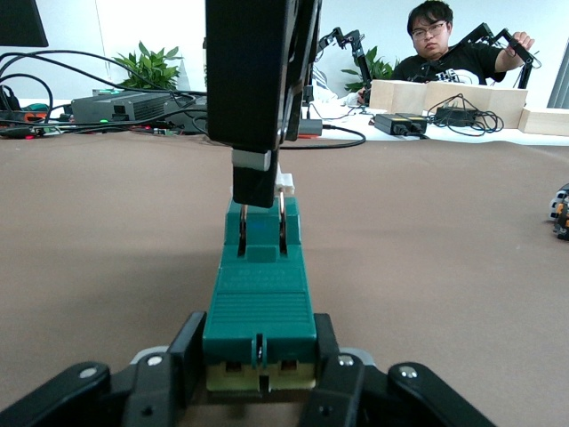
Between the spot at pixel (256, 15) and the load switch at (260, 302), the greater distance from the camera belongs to the load switch at (260, 302).
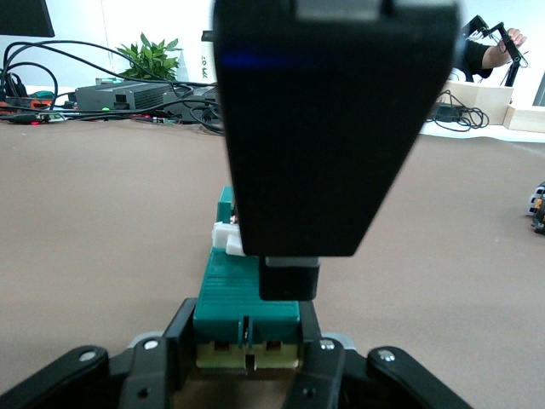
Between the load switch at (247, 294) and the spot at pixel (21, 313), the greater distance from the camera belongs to the spot at pixel (21, 313).
